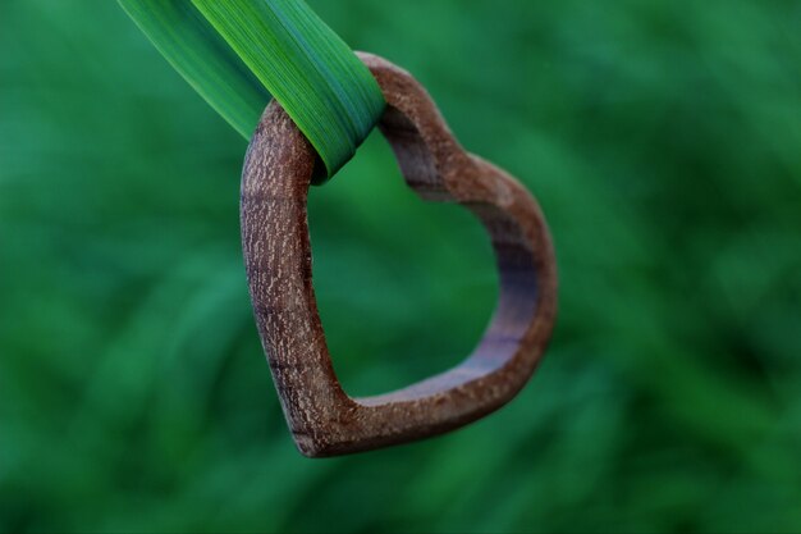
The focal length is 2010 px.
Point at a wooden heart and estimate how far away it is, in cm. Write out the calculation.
Position in the image: (298, 304)
Edges: (364, 54), (425, 434)
Span in the image = √((425 − 364)² + (434 − 54)²) = 385 px
True span ≈ 3.9 cm
Distance from the camera = focal length × true span / span in the image = 2010 × 3.9 / 385 = 20.4 cm
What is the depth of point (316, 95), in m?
0.195
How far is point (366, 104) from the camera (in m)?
0.201
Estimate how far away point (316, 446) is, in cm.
19.3
